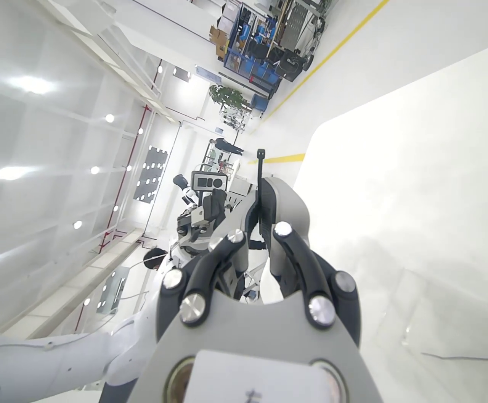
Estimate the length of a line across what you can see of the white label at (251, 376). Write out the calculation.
Physical span: about 3.5 cm
Opposite edges: (190, 376), (326, 376)
Span in the image = 326 - 190 = 136 px
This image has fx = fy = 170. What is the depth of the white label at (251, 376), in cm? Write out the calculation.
Distance = focal length * physical span / span in the image = 170 * 3.5 / 136 = 4.4 cm
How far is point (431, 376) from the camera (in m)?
0.17
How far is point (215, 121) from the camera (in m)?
6.30
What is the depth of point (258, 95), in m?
4.94
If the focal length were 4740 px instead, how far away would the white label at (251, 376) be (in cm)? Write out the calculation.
Distance = focal length * physical span / span in the image = 4740 * 3.5 / 136 = 122.0 cm
